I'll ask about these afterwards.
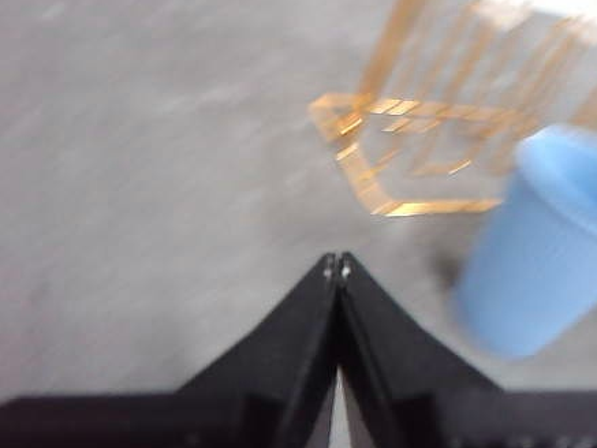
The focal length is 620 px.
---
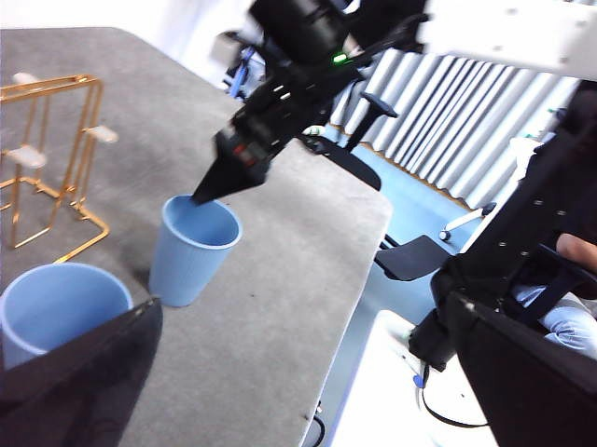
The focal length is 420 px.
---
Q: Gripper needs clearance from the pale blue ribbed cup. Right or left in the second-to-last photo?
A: left
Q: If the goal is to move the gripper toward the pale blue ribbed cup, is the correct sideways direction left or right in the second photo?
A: left
